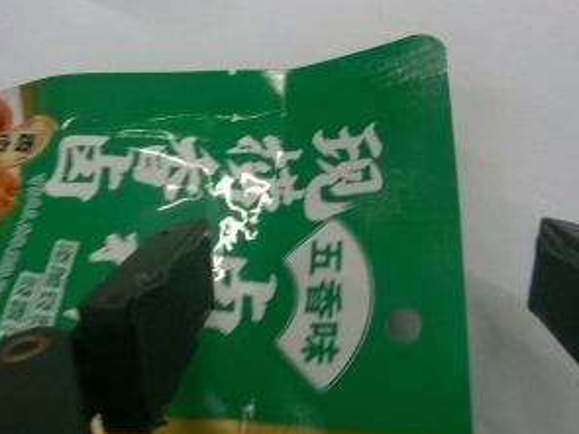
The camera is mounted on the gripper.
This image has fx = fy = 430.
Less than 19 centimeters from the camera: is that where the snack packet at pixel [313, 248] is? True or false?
True.

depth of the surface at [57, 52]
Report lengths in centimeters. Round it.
The camera is 19 centimeters from the surface at [57, 52].

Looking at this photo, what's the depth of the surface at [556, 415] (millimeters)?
About 102 millimeters from the camera.

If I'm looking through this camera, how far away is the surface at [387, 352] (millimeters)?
Estimated at 94 millimeters.

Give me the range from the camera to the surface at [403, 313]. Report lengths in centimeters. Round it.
That's 10 centimeters.

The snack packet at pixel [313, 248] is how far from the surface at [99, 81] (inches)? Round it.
About 4 inches, straight-line.

